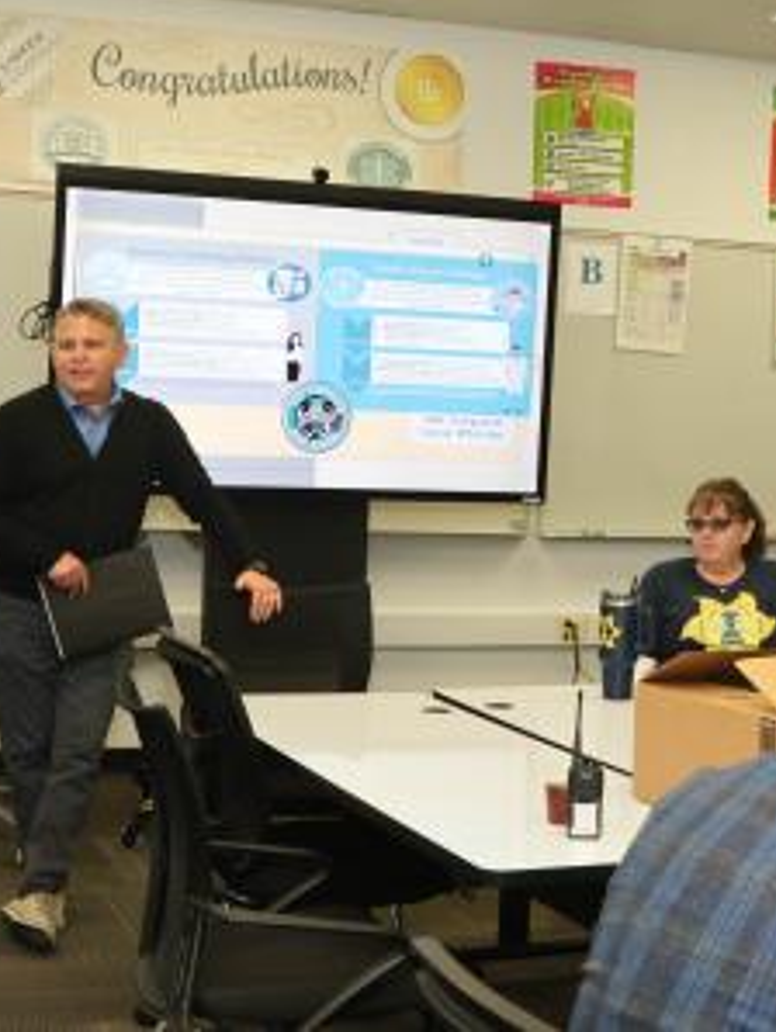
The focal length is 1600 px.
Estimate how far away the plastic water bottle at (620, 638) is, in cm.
361.1
